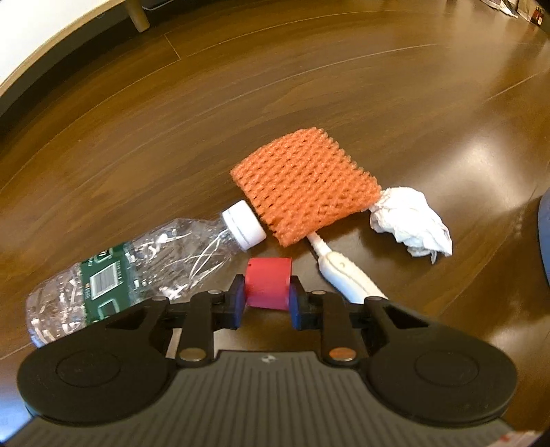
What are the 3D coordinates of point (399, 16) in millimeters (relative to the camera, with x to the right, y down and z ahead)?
(271, -422, 360)

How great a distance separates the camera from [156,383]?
47 mm

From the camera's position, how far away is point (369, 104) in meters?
0.251

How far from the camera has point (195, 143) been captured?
0.244m

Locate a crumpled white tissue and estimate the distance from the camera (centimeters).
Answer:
[410, 220], 16.3 centimeters

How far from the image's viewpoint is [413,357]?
54 mm

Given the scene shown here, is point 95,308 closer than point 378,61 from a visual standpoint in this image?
Yes

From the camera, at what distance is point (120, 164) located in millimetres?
244

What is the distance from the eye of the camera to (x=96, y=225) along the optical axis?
0.217 m

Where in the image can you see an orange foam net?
(304,191)

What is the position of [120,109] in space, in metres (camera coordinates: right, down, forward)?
(-0.201, -0.146, 0.282)

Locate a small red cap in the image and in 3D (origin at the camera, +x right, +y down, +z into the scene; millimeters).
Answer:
[267, 288], at (-1, 38, 136)

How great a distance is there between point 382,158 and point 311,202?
4.12 inches

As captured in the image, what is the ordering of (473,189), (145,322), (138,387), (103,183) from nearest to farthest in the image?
(138,387) → (145,322) → (473,189) → (103,183)

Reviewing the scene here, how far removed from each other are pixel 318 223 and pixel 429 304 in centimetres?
11.6

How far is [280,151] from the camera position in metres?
0.193

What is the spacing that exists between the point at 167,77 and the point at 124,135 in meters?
0.106

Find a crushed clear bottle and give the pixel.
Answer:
(137,268)

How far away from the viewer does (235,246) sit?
17.6 centimetres

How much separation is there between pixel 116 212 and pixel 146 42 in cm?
35.8

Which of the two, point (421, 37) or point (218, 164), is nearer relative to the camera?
point (218, 164)
